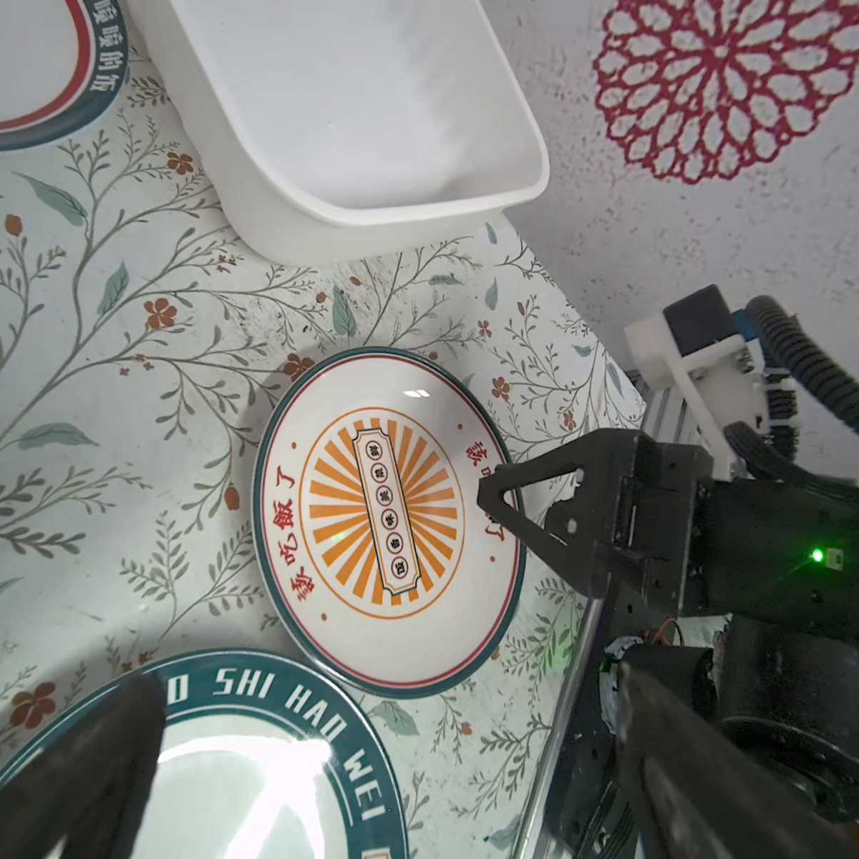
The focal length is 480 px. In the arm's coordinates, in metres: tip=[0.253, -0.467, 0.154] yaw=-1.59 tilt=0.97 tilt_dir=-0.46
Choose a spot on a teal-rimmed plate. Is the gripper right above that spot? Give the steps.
Teal-rimmed plate: at (273, 779)
Going straight down, the gripper lands at: (225, 659)
Error right in the picture ≈ 0.031 m
Error up in the picture ≈ -0.048 m
Picture right, in the arm's axes = (cos(yaw), sin(yaw)) = (cos(-1.59), sin(-1.59)) = (-0.019, -1.000)
Picture up, in the arm's axes = (-sin(yaw), cos(yaw)) = (1.000, -0.019)
Move = error right * picture right + error up * picture up = 0.031 * (-0.019, -1.000) + (-0.048) * (1.000, -0.019) = (-0.049, -0.030) m
Goal = tip + move = (0.253, -0.467) + (-0.049, -0.030) = (0.204, -0.497) m
Distance to move = sqrt((-0.049)^2 + (-0.030)^2) = 0.057 m
Lined up (within 0.02 m)? 0.057 >= 0.02, so no
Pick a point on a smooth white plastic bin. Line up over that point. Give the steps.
Smooth white plastic bin: at (359, 120)
Going straight down, the gripper lands at: (225, 659)
Error right in the picture ≈ 0.052 m
Error up in the picture ≈ 0.330 m
Picture right, in the arm's axes = (cos(yaw), sin(yaw)) = (cos(-1.59), sin(-1.59)) = (-0.019, -1.000)
Picture up, in the arm's axes = (-sin(yaw), cos(yaw)) = (1.000, -0.019)
Move = error right * picture right + error up * picture up = 0.052 * (-0.019, -1.000) + 0.330 * (1.000, -0.019) = (0.329, -0.058) m
Goal = tip + move = (0.253, -0.467) + (0.329, -0.058) = (0.582, -0.525) m
Distance to move = sqrt(0.329^2 + (-0.058)^2) = 0.334 m
Lined up before moving (within 0.02 m)? 0.334 >= 0.02, so no
